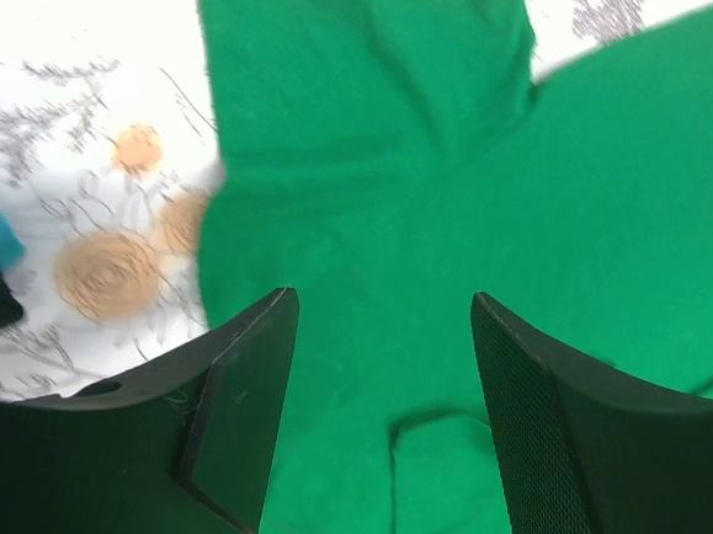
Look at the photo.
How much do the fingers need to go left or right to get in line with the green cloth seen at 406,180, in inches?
right by 0.5
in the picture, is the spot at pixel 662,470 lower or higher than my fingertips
Lower.
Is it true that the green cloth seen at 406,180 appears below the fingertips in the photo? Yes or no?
No.
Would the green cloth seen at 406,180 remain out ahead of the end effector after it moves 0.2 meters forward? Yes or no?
No.
